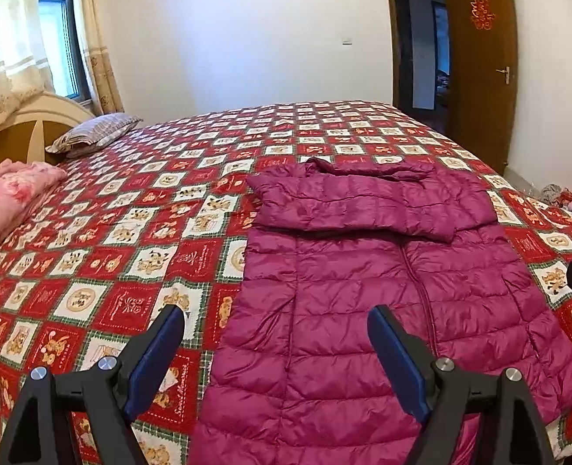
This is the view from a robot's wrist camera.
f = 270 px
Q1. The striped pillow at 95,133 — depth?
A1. 115.4 cm

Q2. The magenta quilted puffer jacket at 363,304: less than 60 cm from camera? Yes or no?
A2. yes

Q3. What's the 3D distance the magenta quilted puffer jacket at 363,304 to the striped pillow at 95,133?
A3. 157.4 cm

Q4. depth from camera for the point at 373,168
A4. 54.4 cm

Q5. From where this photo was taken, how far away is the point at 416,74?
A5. 346.1 cm

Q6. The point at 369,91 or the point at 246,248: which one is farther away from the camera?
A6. the point at 369,91

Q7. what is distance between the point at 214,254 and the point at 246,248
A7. 5.8 cm

